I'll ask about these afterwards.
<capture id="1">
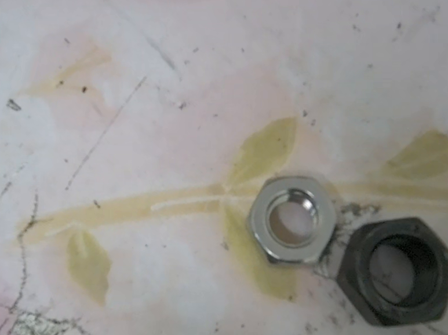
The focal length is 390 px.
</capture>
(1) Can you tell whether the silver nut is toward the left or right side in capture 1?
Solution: right
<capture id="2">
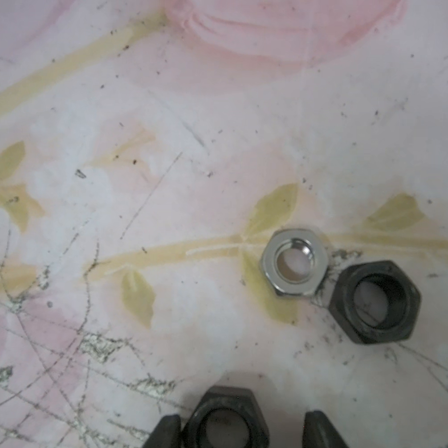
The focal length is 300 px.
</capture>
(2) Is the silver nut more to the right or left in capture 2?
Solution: right
